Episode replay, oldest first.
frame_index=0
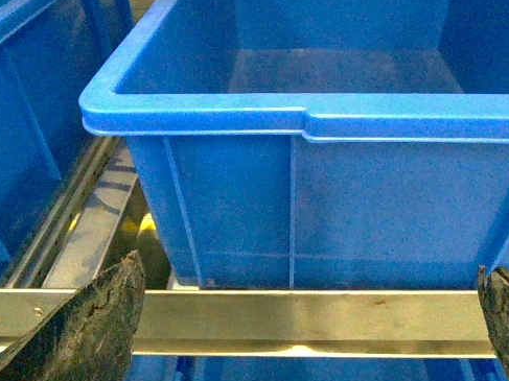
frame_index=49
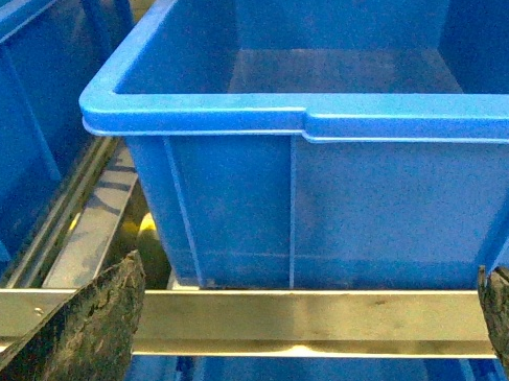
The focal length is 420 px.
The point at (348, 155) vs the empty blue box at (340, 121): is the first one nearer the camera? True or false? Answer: False
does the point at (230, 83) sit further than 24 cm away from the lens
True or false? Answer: True
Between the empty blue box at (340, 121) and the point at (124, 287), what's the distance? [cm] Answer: About 12.6 cm
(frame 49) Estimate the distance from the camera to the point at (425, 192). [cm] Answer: About 22.6 cm
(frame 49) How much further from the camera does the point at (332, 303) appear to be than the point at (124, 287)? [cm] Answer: About 17.8 cm
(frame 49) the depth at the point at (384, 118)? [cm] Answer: About 18.2 cm
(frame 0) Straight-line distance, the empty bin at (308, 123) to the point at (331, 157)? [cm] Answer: About 3.5 cm
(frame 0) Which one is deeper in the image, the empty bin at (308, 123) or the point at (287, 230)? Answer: The point at (287, 230)
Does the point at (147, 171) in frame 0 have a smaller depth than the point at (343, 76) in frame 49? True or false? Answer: True
